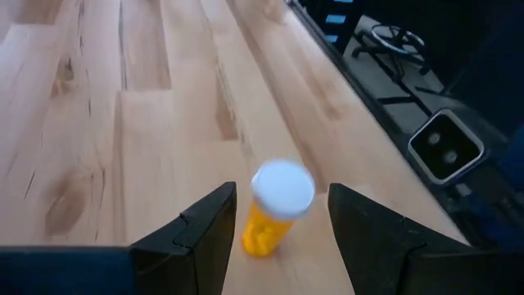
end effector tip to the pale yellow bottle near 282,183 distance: 0.006m
